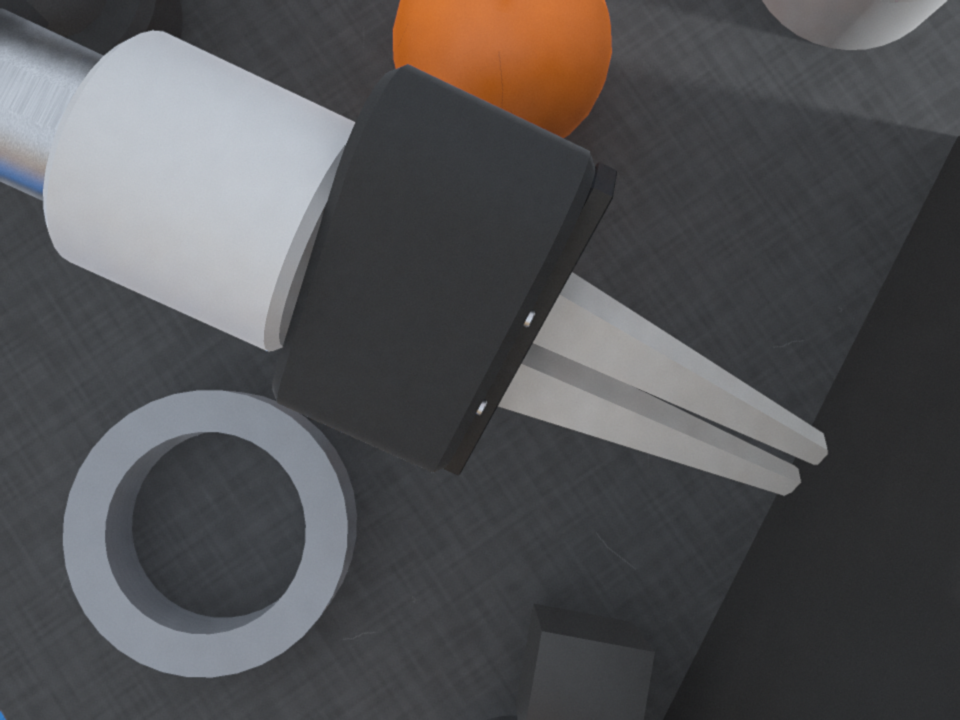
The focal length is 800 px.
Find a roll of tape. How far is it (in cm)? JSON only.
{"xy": [119, 568], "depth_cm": 30.6}
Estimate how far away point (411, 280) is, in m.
0.204
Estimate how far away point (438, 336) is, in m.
0.212
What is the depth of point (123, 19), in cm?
30.2
